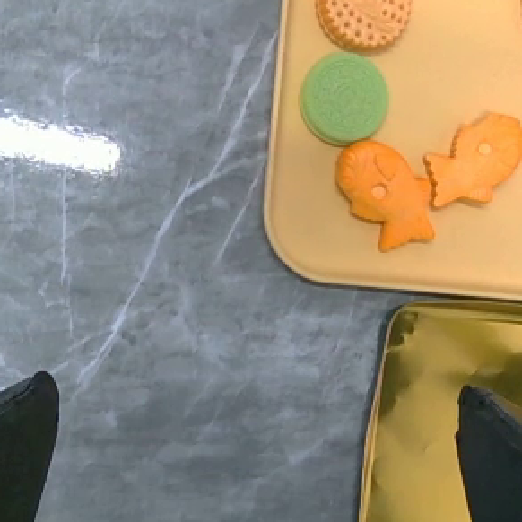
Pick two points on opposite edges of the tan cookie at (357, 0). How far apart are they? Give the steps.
Real span ≈ 4.9 cm
Endpoints: (316, 0), (411, 0)
Apparent span = 411 − 316 = 95 px
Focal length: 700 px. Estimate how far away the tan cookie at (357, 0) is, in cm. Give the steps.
Distance from the camera = focal length × real span / apparent span = 700 × 4.9 / 95 = 36.1 cm
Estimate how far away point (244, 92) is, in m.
0.345
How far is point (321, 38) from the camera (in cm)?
34.9
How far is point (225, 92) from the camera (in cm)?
34.2
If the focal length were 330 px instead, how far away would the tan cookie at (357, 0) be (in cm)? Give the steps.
Distance from the camera = focal length × real span / apparent span = 330 × 4.9 / 95 = 17.0 cm
